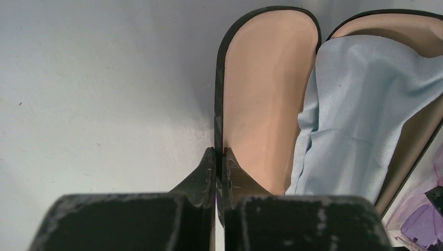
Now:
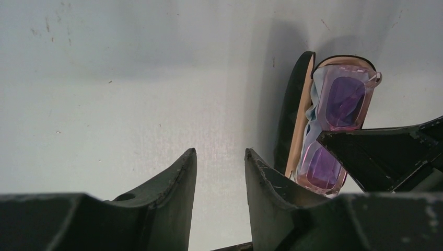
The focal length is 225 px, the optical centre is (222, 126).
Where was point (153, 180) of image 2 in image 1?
on the gripper
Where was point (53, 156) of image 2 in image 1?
[8, 180]
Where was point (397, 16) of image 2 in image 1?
out of view
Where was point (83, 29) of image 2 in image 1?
out of view
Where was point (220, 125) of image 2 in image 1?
[175, 138]
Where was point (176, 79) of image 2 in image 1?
[95, 90]
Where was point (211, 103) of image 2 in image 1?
[153, 113]
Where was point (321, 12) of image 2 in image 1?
out of view
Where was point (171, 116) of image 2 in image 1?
[108, 134]
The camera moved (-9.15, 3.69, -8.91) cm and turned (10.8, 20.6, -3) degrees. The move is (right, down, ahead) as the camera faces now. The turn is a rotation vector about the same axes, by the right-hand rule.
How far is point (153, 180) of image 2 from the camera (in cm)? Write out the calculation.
Same point in image 1: it moves with the camera, so can't triangulate
Estimated depth ≈ 9.3 cm
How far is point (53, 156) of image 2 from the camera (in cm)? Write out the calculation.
Same point in image 1: (8, 180)
Lens distortion: small
Corrected for the turn = (8, 180) rotated by (-10.8, -20.6, 3) degrees = (-293, 262)
Disparity in x = -293 − 53 = -346 px
Pixels from centre = -293 − 222 = -515 px
Depth = (focal length × move right − pixels from centre × move ahead) ÷ disparity = (225 × (-9.15) − (-515) × (-8.91)) ÷ (-346) = (-2058.75 − 4588.65) ÷ (-346) = -6647.4 ÷ (-346) = 19.2 cm
